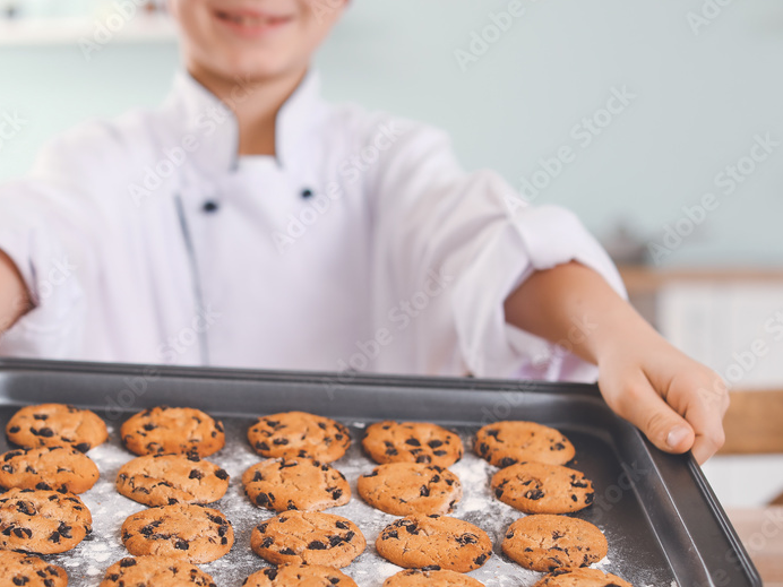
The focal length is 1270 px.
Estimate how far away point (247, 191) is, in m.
0.900
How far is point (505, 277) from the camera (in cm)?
73.5
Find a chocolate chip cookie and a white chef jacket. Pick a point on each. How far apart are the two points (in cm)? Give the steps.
Chocolate chip cookie: at (435, 543), depth ≈ 58.6 cm
White chef jacket: at (273, 247), depth ≈ 91.5 cm
Difference in the image plane ≈ 18.3 cm
Depth difference = 91.5 - 58.6 = 32.9 cm
Total distance = √(difference in the image plane² + depth difference²) = √(18.3² + 32.9²) = 37.6 cm
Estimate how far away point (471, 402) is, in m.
0.714
